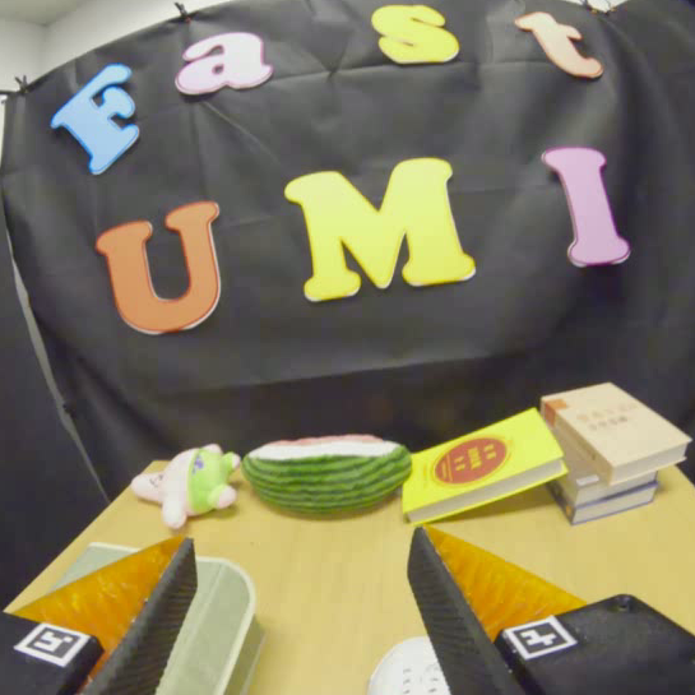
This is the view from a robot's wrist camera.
How long is the watermelon-slice plush at (328, 475) (cm)? Format: JSON -> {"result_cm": 28.3}
